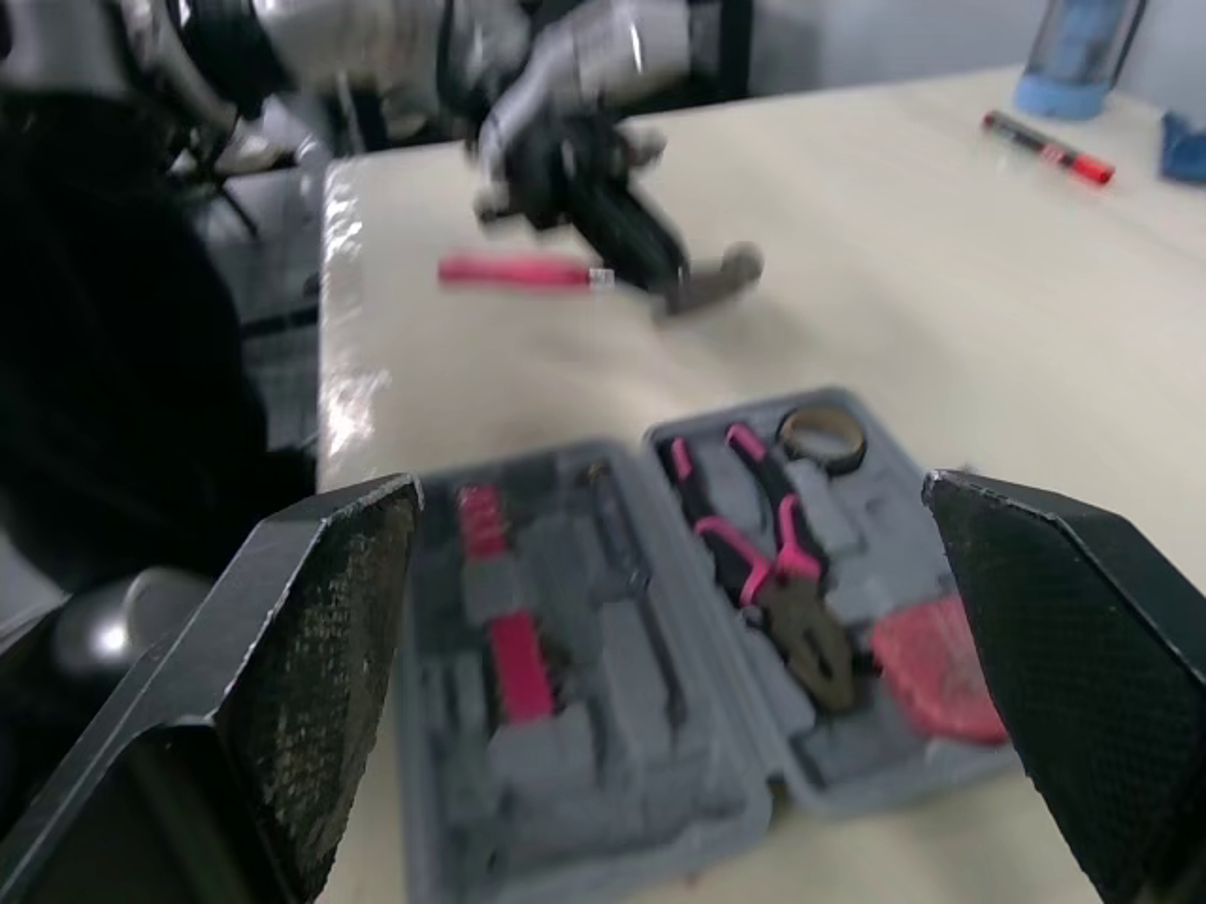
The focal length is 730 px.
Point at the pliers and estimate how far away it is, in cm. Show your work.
Position in the image: (784, 584)
Edges: (726, 590), (818, 546)
Apparent span = sqrt((818 - 726)^2 + (590 - 546)^2) = 102 px
True span: about 4.5 cm
Distance = focal length * true span / apparent span = 730 * 4.5 / 102 = 32.2 cm
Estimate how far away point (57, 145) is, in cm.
33.8
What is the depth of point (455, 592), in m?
0.314
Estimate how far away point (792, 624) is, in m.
0.283
